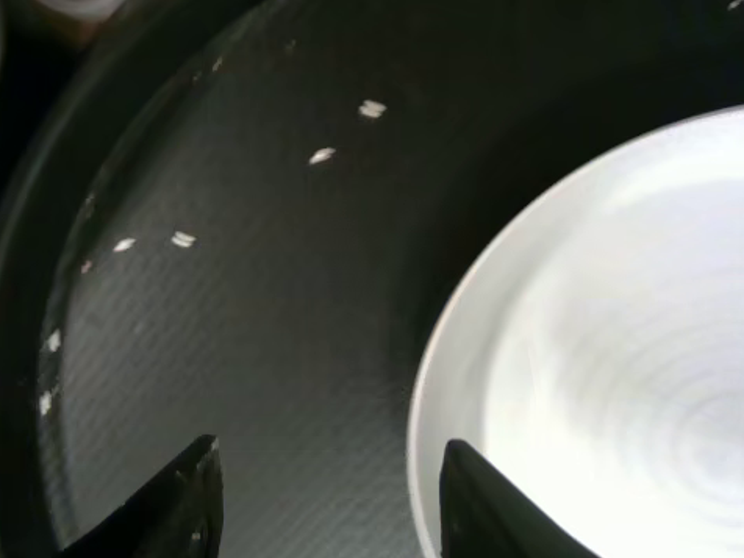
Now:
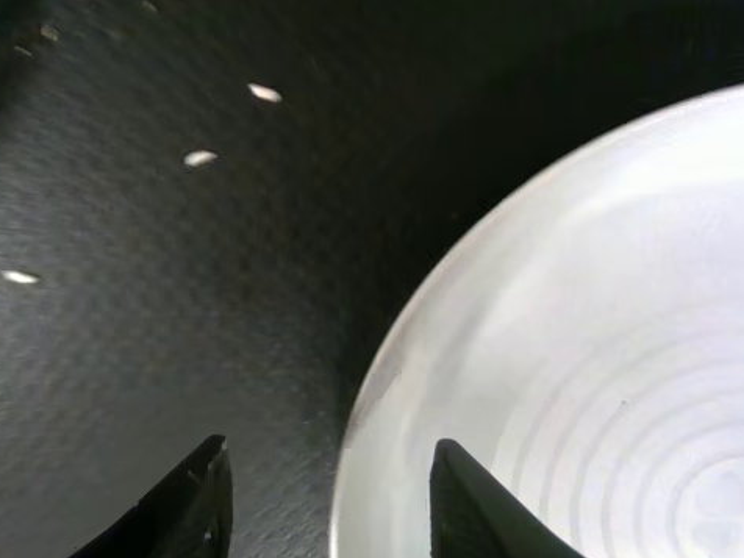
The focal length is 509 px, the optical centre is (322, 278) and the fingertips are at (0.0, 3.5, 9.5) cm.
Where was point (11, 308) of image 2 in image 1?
[174, 263]
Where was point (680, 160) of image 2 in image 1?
[673, 169]
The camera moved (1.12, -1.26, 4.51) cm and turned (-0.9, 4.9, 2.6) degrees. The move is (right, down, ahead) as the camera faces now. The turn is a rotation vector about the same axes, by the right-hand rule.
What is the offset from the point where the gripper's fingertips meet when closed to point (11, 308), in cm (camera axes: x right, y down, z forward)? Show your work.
Match in image 1: (174, 263)
Lens distortion: small
Without the rotation = (174, 263) rotated by (0.9, -4.9, -2.6) degrees = (125, 262)
Disparity in x = 125 − 11 = 114 px
Pixels from centre = 125 − 322 = -197 px
Depth = (focal length × move right − pixels from centre × move ahead) / disparity = (509 × 1.12 − (-197) × 4.51) / 114 = (570.08 − (-888.47)) / 114 = 1458.55 / 114 = 12.8 cm
Right of the camera = (x − centre x) × depth / focal length = (11 − 322) × 12.8 / 509 = -7.8 cm
Down from the camera = (y − centre y) × depth / focal length = (308 − 278) × 12.8 / 509 = 0.8 cm
From the fingertips = (right, down, depth) − fingertips = (-7.8, 0.8, 12.8) − (0.0, 3.5, 9.5) = (-7.8, -2.7, 3.3) cm
Between the fingers? no
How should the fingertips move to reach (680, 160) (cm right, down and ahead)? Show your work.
Match in image 1: (673, 169)
Lens distortion: small
Without the rotation = (673, 169) rotated by (0.9, -4.9, -2.6) degrees = (608, 152)
Disparity in x = 608 − 680 = -72 px
Pixels from centre = 608 − 322 = 286 px
Depth = (focal length × move right − pixels from centre × move ahead) / disparity = (509 × 1.12 − 286 × 4.51) / (-72) = (570.08 − 1289.86) / (-72) = -719.78 / (-72) = 10.0 cm
Right of the camera = (x − centre x) × depth / focal length = (680 − 322) × 10.0 / 509 = 7.0 cm
Down from the camera = (y − centre y) × depth / focal length = (160 − 278) × 10.0 / 509 = -2.3 cm
From the fingertips = (right, down, depth) − fingertips = (7.0, -2.3, 10.0) − (0.0, 3.5, 9.5) = (7.0, -5.8, 0.5) cm
Between the fingers? no
